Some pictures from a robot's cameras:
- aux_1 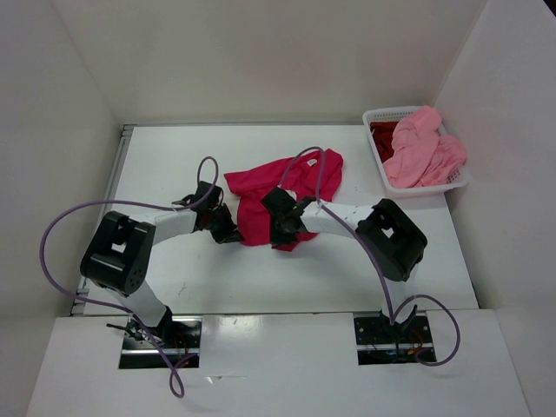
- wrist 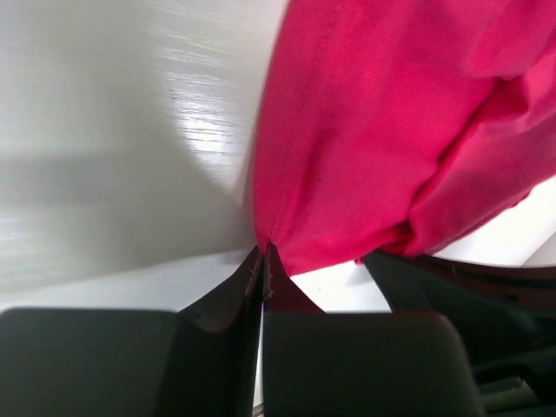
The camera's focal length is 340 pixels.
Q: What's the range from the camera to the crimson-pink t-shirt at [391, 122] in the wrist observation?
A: 14.4 centimeters
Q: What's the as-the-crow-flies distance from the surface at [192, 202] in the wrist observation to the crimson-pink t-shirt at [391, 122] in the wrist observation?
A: 8.9 centimeters
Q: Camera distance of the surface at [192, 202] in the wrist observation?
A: 11.7 centimeters
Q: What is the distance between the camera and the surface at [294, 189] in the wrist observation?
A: 13.5 centimeters
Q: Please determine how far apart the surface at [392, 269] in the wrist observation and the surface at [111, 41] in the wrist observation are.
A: 17.7 centimeters
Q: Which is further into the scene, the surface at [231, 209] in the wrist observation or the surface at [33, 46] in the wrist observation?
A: the surface at [231, 209] in the wrist observation
